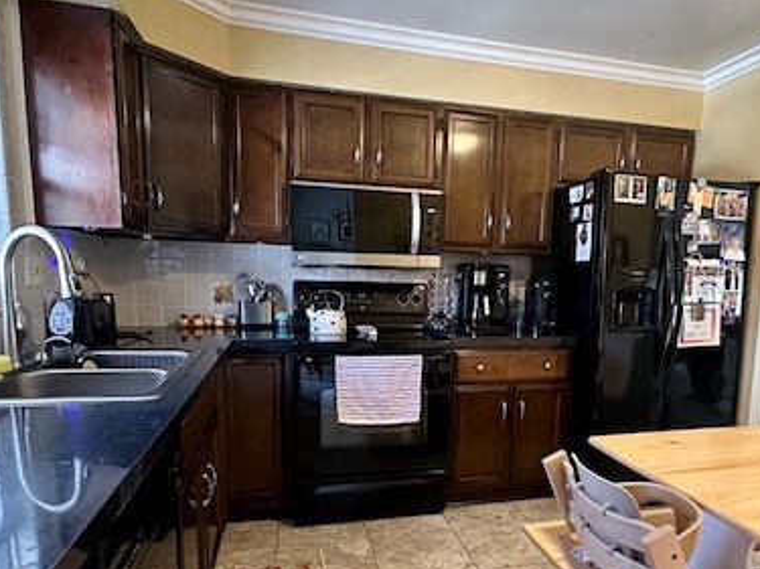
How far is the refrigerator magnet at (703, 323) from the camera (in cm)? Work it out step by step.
Edges: (679, 327), (721, 327)
Actual size ≈ 22.5 cm
Size in the image = 721 - 679 = 42 px
Focal length ≈ 550 px
Depth = focal length · actual size / size in the image = 550 · 22.5 / 42 = 294.6 cm
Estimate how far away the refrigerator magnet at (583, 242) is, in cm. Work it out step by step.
Edges: (584, 221), (582, 262)
Actual size ≈ 22.1 cm
Size in the image = √((584 - 582)² + (262 - 221)²) = 41 px
Depth = focal length · actual size / size in the image = 550 · 22.1 / 41 = 296.5 cm
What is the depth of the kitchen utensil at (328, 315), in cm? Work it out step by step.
Edges: (326, 289), (326, 340)
Actual size ≈ 26.0 cm
Size in the image = 340 - 289 = 51 px
Depth = focal length · actual size / size in the image = 550 · 26.0 / 51 = 280.4 cm
